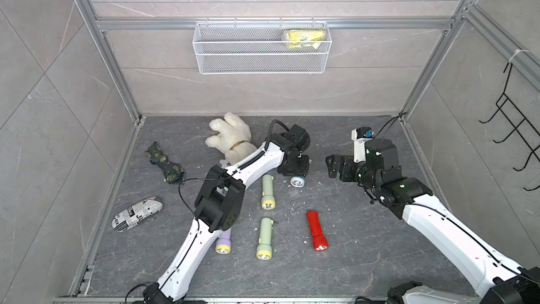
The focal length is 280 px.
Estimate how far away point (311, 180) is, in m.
1.028
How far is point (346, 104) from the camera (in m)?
1.236
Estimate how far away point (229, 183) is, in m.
0.650
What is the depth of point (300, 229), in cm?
90.8
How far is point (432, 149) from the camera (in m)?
1.102
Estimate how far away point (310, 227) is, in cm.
89.8
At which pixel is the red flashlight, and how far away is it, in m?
(320, 241), 0.850 m
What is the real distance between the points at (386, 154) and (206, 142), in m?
0.683
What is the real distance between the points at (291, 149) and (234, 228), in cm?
34.1
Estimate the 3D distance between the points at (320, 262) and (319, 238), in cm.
6.9
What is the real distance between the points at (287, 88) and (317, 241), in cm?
60.4
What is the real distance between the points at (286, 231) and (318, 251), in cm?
11.3
